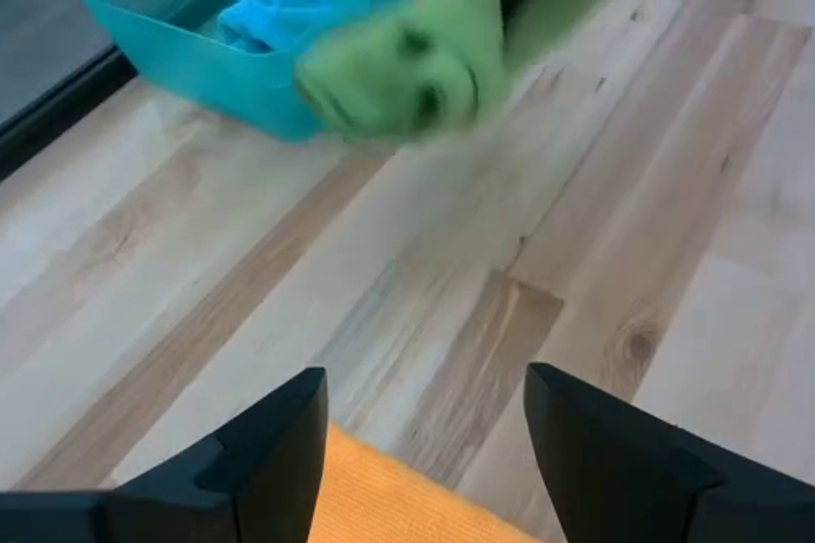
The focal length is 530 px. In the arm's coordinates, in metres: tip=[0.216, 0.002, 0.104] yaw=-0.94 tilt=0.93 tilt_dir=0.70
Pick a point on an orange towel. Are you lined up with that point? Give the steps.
Orange towel: at (399, 534)
Where the gripper would land if lowered straight down: (428, 500)
Error right in the picture ≈ -0.011 m
Error up in the picture ≈ -0.010 m
Picture right, in the arm's axes = (cos(yaw), sin(yaw)) = (cos(-0.94), sin(-0.94)) = (0.590, -0.808)
Picture up, in the arm's axes = (-sin(yaw), cos(yaw)) = (0.808, 0.590)
Move = error right × picture right + error up × picture up = -0.011 × (0.590, -0.808) + (-0.010) × (0.808, 0.590) = (-0.015, 0.003) m
Goal = tip + move = (0.216, 0.002) + (-0.015, 0.003) = (0.201, 0.005) m
Distance to move = √((-0.015)² + 0.003²) = 0.015 m
Lined up (within 0.02 m)? 0.015 < 0.02, so yes
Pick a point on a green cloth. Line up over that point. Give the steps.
Green cloth: at (410, 73)
Where the gripper would land if lowered straight down: (428, 500)
Error right in the picture ≈ 0.001 m
Error up in the picture ≈ 0.132 m
Picture right, in the arm's axes = (cos(yaw), sin(yaw)) = (cos(-0.94), sin(-0.94)) = (0.590, -0.808)
Picture up, in the arm's axes = (-sin(yaw), cos(yaw)) = (0.808, 0.590)
Move = error right × picture right + error up × picture up = 0.001 × (0.590, -0.808) + 0.132 × (0.808, 0.590) = (0.107, 0.077) m
Goal = tip + move = (0.216, 0.002) + (0.107, 0.077) = (0.323, 0.079) m
Distance to move = √(0.107² + 0.077²) = 0.132 m
Lined up already (within 0.02 m)? 0.132 ≥ 0.02, so no
